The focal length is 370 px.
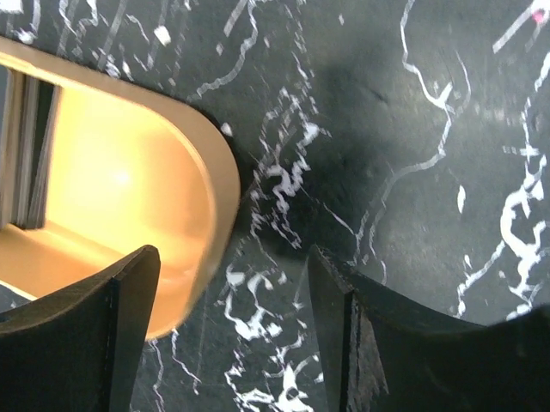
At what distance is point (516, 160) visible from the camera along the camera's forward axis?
0.486 ft

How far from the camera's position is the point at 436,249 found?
0.538 ft

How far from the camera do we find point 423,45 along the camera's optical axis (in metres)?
0.142

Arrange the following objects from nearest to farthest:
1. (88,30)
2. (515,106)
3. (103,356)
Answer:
(103,356) → (515,106) → (88,30)

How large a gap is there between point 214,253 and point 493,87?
123 millimetres

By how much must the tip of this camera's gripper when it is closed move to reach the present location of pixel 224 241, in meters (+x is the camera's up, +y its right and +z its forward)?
(0.003, -0.005, 0.018)

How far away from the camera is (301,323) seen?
18.8 cm

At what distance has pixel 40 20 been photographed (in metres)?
0.166

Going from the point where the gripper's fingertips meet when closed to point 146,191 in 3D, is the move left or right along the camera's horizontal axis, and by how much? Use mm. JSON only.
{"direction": "left", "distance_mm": 45}

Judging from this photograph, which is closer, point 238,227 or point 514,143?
point 514,143

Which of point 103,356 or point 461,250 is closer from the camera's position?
point 103,356

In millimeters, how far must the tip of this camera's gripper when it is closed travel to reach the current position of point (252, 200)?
34

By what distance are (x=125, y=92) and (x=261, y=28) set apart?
0.060 m

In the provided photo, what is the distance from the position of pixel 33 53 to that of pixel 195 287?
0.127 meters

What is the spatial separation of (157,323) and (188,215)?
52 millimetres

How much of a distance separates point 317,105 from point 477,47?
60 millimetres

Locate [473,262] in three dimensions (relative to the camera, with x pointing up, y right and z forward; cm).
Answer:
(-2.4, 8.4, 16.3)

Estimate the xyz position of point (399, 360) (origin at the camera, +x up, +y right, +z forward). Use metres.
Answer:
(-0.026, 0.021, 0.064)

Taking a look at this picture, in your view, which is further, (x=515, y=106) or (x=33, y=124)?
(x=33, y=124)

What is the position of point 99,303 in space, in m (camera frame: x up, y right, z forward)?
(-0.024, -0.043, 0.088)

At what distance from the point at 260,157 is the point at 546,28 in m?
0.112

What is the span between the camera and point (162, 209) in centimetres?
17.8

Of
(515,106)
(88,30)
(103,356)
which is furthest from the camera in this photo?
(88,30)

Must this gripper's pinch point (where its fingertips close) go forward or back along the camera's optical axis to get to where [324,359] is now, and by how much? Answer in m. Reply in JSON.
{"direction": "back", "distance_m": 0.026}

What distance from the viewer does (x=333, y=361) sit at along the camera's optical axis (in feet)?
0.365

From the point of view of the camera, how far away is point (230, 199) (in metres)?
0.152

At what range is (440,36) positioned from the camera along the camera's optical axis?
14.0cm
